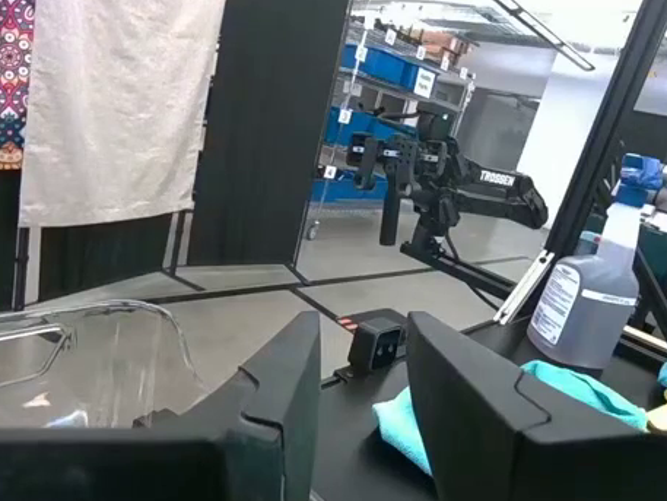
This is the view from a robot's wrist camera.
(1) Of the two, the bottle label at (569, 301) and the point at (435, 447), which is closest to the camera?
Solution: The point at (435, 447).
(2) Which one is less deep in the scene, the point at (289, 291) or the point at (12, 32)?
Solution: The point at (12, 32).
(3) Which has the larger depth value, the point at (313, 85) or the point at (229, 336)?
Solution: The point at (313, 85).
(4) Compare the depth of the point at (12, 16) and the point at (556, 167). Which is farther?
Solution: The point at (556, 167).
